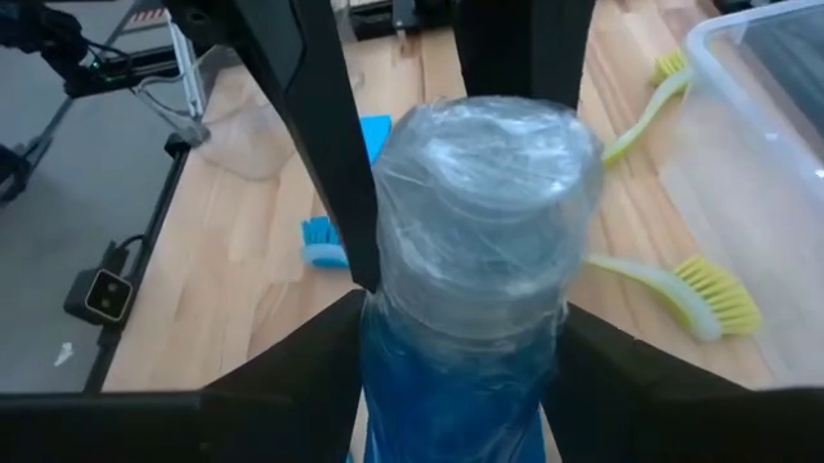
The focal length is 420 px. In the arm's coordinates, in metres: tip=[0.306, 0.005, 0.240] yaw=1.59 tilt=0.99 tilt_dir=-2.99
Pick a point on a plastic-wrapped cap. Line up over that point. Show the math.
Plastic-wrapped cap: at (487, 167)
Spot straight below the gripper: (448, 304)
Offset right in the image ≈ 0.012 m
Offset up in the image ≈ 0.002 m
Image right, in the arm's axes = (cos(yaw), sin(yaw)) = (cos(1.59), sin(1.59)) = (-0.019, 1.000)
Image up, in the arm's axes = (-sin(yaw), cos(yaw)) = (-1.000, -0.019)
Move = offset right · image right + offset up · image up = 0.012 · (-0.019, 1.000) + 0.002 · (-1.000, -0.019) = (-0.002, 0.012) m
Target = tip + move = (0.306, 0.005) + (-0.002, 0.012) = (0.304, 0.017) m
Length of the move = √((-0.002)² + 0.012²) = 0.012 m
Lined up before moving (within 0.02 m)? 0.012 < 0.02, so yes
